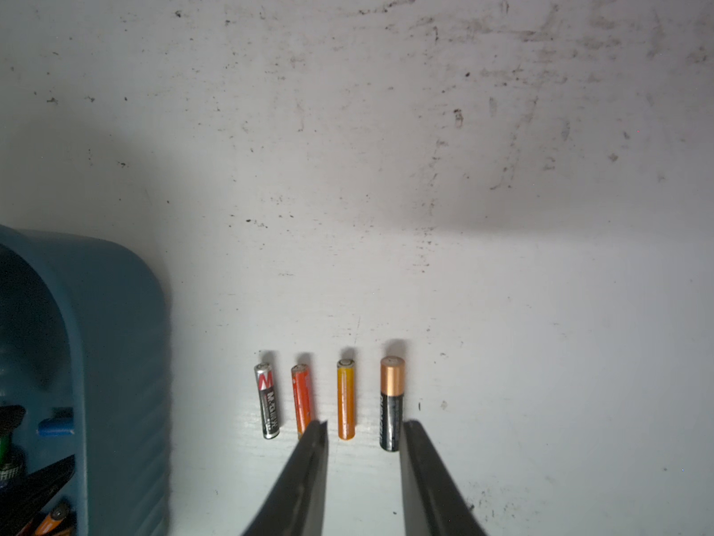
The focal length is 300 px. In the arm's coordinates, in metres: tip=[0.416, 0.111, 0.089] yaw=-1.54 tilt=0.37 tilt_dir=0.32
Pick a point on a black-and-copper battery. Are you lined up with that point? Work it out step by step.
Black-and-copper battery: at (393, 371)
Going straight down, the gripper lands at: (373, 343)
Error right in the picture ≈ 0.012 m
Error up in the picture ≈ -0.010 m
Picture right, in the arm's axes = (cos(yaw), sin(yaw)) = (cos(-1.54), sin(-1.54)) = (0.031, -1.000)
Picture up, in the arm's axes = (-sin(yaw), cos(yaw)) = (1.000, 0.031)
Move = error right × picture right + error up × picture up = 0.012 × (0.031, -1.000) + (-0.010) × (1.000, 0.031) = (-0.010, -0.012) m
Goal = tip + move = (0.416, 0.111) + (-0.010, -0.012) = (0.406, 0.099) m
Distance to move = √((-0.010)² + (-0.012)²) = 0.016 m
Lined up (within 0.02 m)? 0.016 < 0.02, so yes
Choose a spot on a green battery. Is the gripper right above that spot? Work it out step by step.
Green battery: at (0, 441)
Going straight down, the gripper lands at: (373, 343)
Error right in the picture ≈ -0.256 m
Error up in the picture ≈ -0.076 m
Picture right, in the arm's axes = (cos(yaw), sin(yaw)) = (cos(-1.54), sin(-1.54)) = (0.031, -1.000)
Picture up, in the arm's axes = (-sin(yaw), cos(yaw)) = (1.000, 0.031)
Move = error right × picture right + error up × picture up = -0.256 × (0.031, -1.000) + (-0.076) × (1.000, 0.031) = (-0.084, 0.254) m
Goal = tip + move = (0.416, 0.111) + (-0.084, 0.254) = (0.332, 0.365) m
Distance to move = √((-0.084)² + 0.254²) = 0.268 m
Lined up (within 0.02 m)? 0.268 ≥ 0.02, so no
